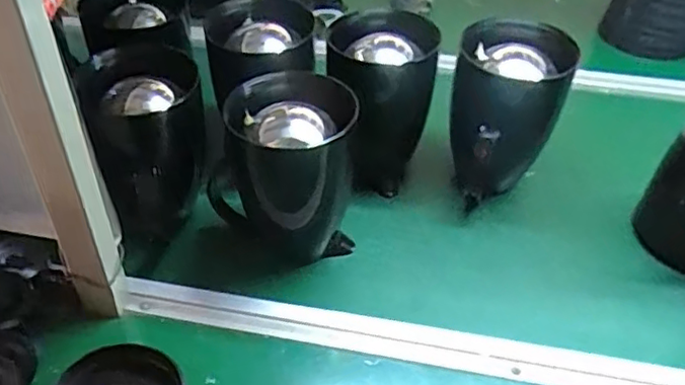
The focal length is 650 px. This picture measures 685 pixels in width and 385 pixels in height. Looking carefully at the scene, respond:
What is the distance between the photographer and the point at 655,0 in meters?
1.109

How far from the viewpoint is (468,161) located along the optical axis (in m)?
0.764

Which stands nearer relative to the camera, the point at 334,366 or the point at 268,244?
the point at 334,366

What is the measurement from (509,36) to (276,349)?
17.19 inches

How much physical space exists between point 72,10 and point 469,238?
73.1 centimetres

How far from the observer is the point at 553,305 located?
0.745 metres

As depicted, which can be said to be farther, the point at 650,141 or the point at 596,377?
the point at 650,141

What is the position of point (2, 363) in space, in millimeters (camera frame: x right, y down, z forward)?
(-311, 156, 575)

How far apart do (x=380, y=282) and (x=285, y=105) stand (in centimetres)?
23.3

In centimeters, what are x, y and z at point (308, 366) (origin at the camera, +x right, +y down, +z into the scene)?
(-3.3, 16.9, 62.8)

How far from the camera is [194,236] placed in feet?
2.420

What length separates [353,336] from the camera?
657 millimetres

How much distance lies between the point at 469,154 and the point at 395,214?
110mm

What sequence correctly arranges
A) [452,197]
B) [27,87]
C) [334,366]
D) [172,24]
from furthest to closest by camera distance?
[452,197], [172,24], [334,366], [27,87]

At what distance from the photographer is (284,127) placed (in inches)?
25.63

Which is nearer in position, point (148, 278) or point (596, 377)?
point (596, 377)

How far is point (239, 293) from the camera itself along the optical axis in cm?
68.6

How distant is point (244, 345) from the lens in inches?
25.15

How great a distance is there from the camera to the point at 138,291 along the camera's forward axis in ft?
2.242

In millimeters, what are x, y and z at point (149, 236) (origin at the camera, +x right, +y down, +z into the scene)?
(-217, 50, 721)

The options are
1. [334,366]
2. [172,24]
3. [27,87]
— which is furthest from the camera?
[172,24]

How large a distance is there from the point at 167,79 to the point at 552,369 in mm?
495

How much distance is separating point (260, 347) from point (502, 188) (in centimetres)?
37.4
